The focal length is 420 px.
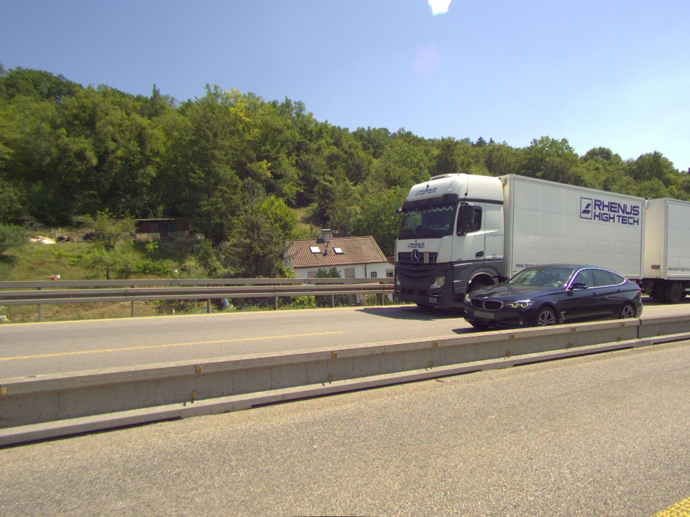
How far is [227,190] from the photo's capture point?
187 feet

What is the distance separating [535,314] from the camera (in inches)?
357

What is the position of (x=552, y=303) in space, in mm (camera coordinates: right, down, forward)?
(4279, 897, 8861)

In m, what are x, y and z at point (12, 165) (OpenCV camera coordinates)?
(-45.89, -12.34, 57.72)

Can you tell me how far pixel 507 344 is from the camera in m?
6.34

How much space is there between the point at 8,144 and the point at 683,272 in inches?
2908

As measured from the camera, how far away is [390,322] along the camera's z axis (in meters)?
9.91

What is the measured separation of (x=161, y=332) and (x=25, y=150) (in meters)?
70.7

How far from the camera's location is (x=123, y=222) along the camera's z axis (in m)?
52.8

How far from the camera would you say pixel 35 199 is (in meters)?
55.2

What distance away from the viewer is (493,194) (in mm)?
12333

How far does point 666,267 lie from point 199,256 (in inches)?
1877

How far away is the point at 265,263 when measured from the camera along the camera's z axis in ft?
116

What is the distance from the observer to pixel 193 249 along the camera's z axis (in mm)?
55339

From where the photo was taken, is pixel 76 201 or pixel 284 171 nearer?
pixel 76 201

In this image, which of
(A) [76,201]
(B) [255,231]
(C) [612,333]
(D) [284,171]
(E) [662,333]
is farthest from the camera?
(D) [284,171]

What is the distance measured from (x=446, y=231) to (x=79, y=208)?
62583 mm

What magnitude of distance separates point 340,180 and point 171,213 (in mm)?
28192

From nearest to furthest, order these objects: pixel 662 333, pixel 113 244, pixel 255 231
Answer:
pixel 662 333 < pixel 255 231 < pixel 113 244

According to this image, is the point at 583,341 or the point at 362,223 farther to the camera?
the point at 362,223

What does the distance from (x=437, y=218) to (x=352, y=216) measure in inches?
1852

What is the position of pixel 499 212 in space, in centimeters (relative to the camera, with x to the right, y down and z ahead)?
(449, -129, 1246)

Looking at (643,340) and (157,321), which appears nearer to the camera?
(643,340)
